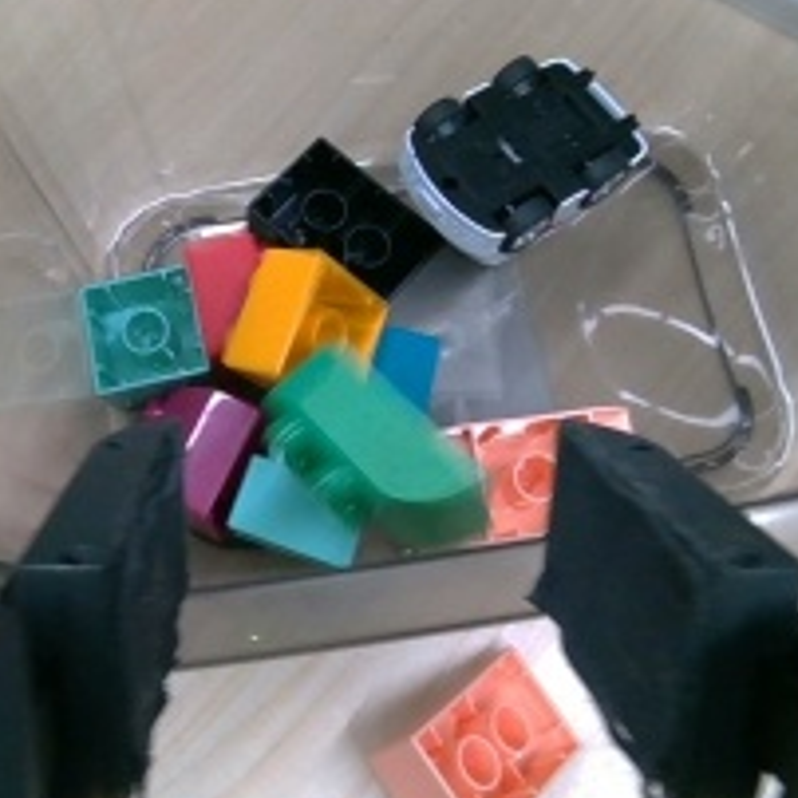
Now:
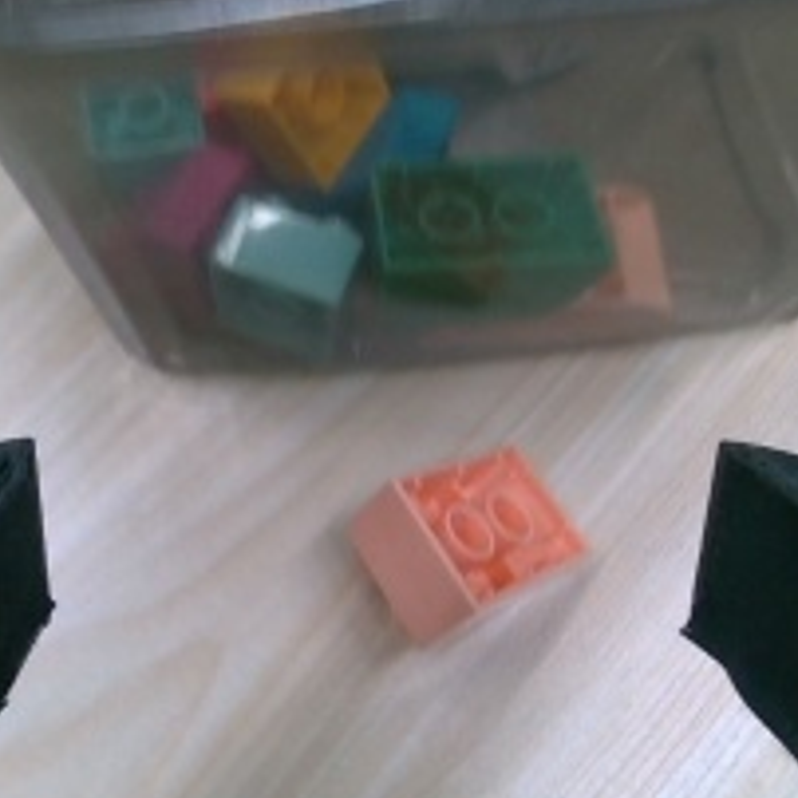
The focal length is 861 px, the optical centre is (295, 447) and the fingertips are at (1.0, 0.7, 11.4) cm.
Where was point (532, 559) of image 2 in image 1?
[531, 767]
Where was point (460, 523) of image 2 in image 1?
[470, 756]
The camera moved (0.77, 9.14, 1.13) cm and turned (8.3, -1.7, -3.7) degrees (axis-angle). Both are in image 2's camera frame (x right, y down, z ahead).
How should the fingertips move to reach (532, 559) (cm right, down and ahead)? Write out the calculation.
In image 1: (531, 767)
Lens distortion: small
Corrected for the turn = (531, 767) rotated by (-8.3, 1.7, 3.7) degrees = (549, 939)
Shift in y = 939 - 559 = 380 px
Pixels from centre = 939 - 447 = 492 px
Depth = (focal length * move down - pixels from centre * move ahead) / shift = (861 * 9.14 - 492 * 1.13) / 380 = (7869.54 - 555.96) / 380 = 7313.58 / 380 = 19.2 cm
Right of the camera = (x - centre x) * depth / focal length = (532 - 295) * 19.2 / 861 = 5.3 cm
Down from the camera = (y - centre y) * depth / focal length = (559 - 447) * 19.2 / 861 = 2.5 cm
From the fingertips = (right, down, depth) - fingertips = (5.3, 2.5, 19.2) - (1.0, 0.7, 11.4) = (4.3, 1.8, 7.8) cm
Between the fingers? no
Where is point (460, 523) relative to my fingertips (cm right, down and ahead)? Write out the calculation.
In image 1: (470, 756)
Lens distortion: small
Corrected for the turn = (470, 756) rotated by (-8.3, 1.7, 3.7) degrees = (484, 921)
Shift in y = 921 - 523 = 398 px
Pixels from centre = 921 - 447 = 474 px
Depth = (focal length * move down - pixels from centre * move ahead) / shift = (861 * 9.14 - 474 * 1.13) / 398 = (7869.54 - 535.62) / 398 = 7333.92 / 398 = 18.4 cm
Right of the camera = (x - centre x) * depth / focal length = (460 - 295) * 18.4 / 861 = 3.5 cm
Down from the camera = (y - centre y) * depth / focal length = (523 - 447) * 18.4 / 861 = 1.6 cm
From the fingertips = (right, down, depth) - fingertips = (3.5, 1.6, 18.4) - (1.0, 0.7, 11.4) = (2.5, 0.9, 7.0) cm
Between the fingers? no
